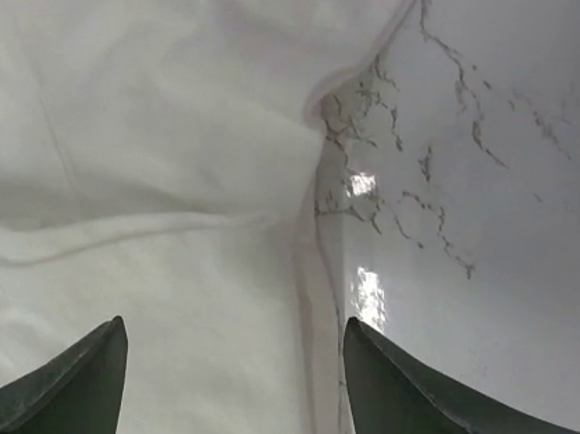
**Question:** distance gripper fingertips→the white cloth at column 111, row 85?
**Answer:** 5in

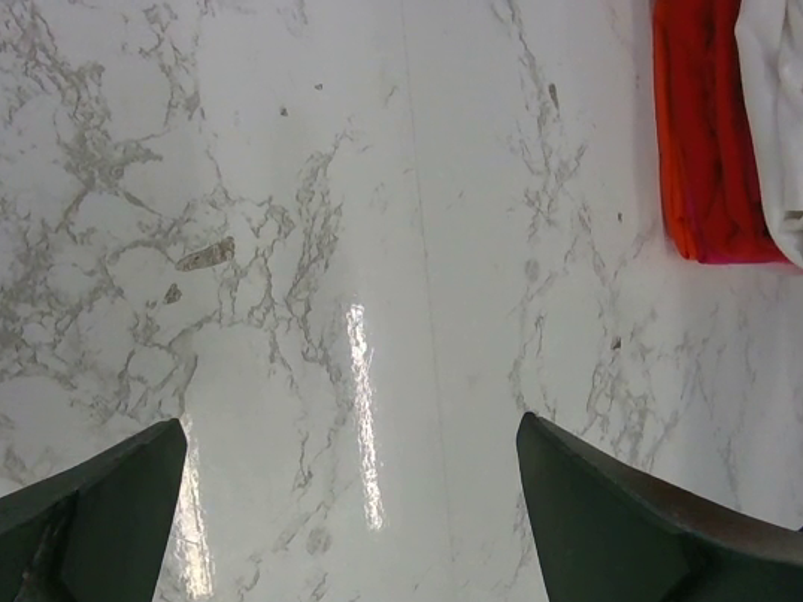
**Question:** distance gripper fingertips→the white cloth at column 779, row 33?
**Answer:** 15in

